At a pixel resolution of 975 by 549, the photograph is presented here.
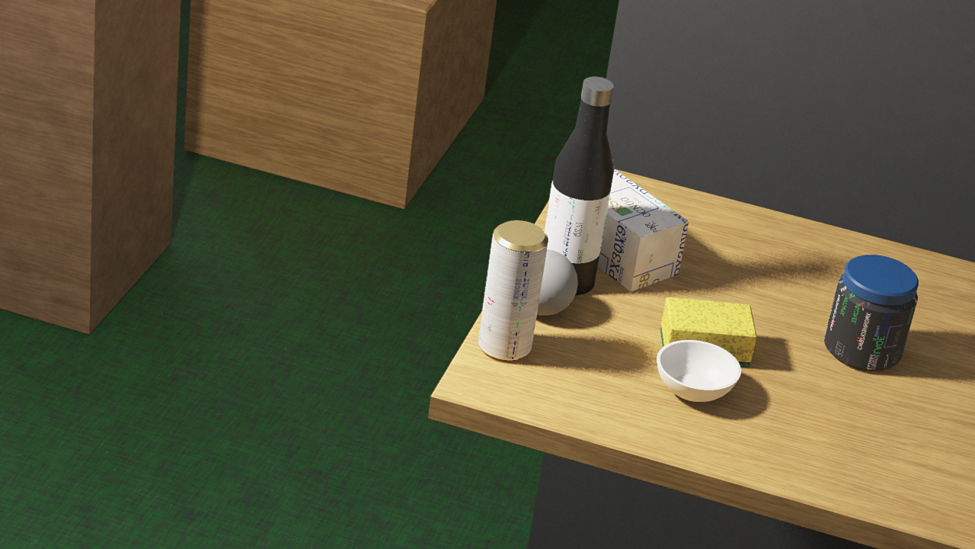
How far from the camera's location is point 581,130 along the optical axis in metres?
2.07

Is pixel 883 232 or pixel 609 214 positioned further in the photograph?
pixel 883 232

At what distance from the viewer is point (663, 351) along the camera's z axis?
203.6 cm

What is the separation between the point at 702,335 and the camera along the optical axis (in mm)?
2059

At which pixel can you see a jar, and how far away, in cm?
[872, 313], 205.9 cm

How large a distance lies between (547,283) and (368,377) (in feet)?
5.13

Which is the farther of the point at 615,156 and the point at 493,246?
the point at 615,156

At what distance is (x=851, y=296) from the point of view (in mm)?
2070

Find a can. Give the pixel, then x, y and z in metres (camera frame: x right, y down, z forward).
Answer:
[513, 290], at (0.024, 0.015, 1.994)

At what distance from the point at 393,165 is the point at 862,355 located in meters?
2.05

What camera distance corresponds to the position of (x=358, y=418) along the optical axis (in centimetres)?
350.9

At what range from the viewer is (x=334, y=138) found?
4.05 m

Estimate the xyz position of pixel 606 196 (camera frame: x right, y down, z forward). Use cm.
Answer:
(12.0, -7.9, 210.5)

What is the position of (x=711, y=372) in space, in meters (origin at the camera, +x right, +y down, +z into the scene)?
(0.220, 0.096, 2.053)

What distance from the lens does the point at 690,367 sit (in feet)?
6.75

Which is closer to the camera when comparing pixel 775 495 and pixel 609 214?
pixel 775 495

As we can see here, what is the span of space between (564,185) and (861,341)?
33.4 cm

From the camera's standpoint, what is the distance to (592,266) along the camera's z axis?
214.6cm

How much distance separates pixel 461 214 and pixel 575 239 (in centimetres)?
198.7
